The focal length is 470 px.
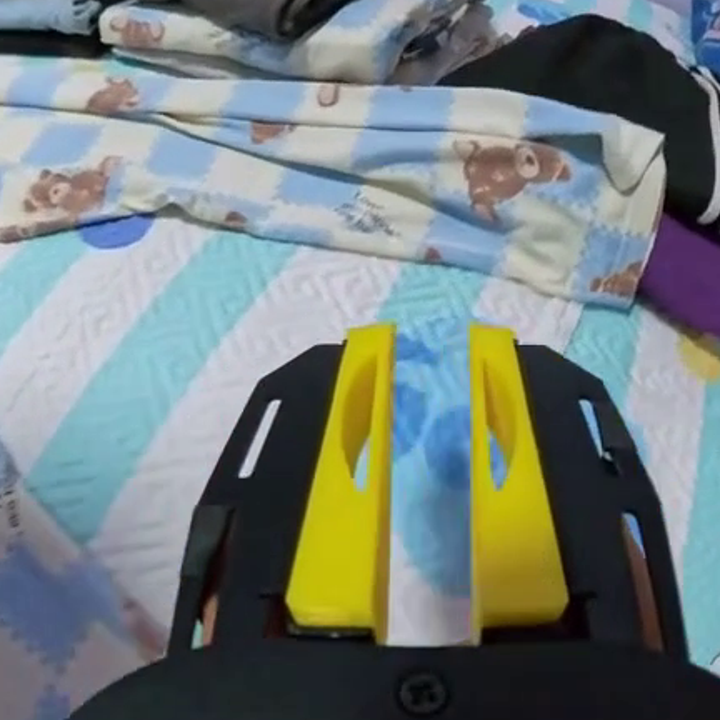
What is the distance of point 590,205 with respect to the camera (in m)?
0.313

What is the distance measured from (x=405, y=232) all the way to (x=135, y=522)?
0.893 feet

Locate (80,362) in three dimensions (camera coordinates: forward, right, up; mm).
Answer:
(289, -187, -3)

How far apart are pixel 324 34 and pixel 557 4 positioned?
0.620 m

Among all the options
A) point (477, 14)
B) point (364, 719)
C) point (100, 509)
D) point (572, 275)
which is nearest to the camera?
point (364, 719)

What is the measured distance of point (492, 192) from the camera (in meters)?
0.334

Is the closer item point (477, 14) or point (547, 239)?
point (547, 239)

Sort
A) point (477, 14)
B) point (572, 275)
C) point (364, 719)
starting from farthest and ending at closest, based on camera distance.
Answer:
1. point (477, 14)
2. point (572, 275)
3. point (364, 719)

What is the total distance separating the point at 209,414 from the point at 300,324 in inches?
3.35

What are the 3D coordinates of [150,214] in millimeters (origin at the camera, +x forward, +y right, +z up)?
(346, -168, 112)

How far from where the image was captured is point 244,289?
326 mm

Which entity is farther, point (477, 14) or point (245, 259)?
point (477, 14)

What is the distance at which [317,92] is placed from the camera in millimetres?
375

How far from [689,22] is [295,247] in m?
1.150

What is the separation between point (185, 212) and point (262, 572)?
13.44 inches

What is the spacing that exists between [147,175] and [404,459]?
30.1cm

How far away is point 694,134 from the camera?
0.310 meters

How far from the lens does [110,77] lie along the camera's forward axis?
408 mm

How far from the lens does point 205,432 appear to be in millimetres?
277

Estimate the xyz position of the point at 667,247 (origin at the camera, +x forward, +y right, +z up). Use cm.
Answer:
(31.6, 24.4, 8.9)

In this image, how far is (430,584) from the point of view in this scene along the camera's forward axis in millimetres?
249

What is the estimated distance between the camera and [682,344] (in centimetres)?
34.3
